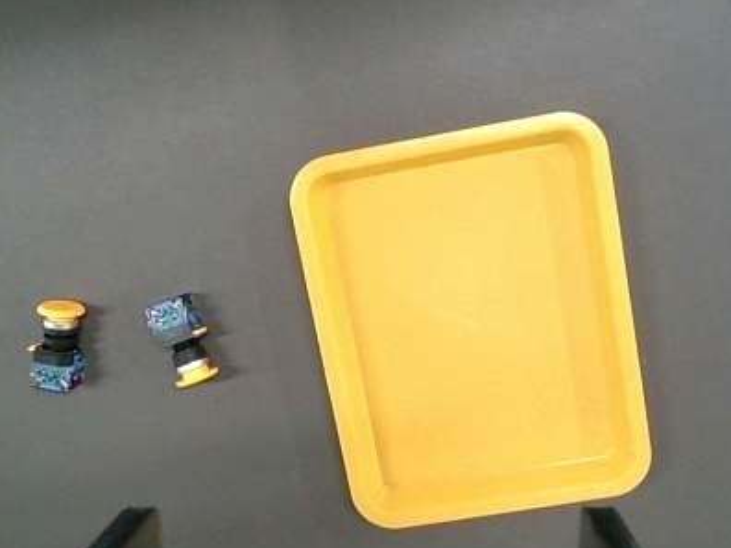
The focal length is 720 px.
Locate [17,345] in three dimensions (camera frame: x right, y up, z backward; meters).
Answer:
(-0.327, -0.068, -0.688)

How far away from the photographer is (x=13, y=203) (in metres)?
0.67

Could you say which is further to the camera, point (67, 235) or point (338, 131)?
point (67, 235)

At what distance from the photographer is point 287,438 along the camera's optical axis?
0.67 meters

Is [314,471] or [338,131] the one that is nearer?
[338,131]

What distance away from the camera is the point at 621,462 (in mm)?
614

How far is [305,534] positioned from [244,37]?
45.6cm

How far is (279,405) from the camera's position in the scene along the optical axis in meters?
0.66

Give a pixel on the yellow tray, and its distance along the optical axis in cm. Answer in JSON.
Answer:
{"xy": [471, 316], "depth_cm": 62.6}

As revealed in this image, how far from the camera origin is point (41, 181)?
2.168 feet

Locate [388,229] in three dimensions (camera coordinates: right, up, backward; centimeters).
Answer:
(2.1, 3.8, -62.4)

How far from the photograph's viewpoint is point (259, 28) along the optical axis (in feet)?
2.02

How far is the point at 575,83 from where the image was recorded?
0.59 metres

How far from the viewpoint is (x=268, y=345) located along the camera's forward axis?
657mm

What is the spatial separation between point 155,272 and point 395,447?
27.1 centimetres

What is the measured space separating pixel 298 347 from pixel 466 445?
0.580ft

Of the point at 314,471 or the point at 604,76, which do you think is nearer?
the point at 604,76

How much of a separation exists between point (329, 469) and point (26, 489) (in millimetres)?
301
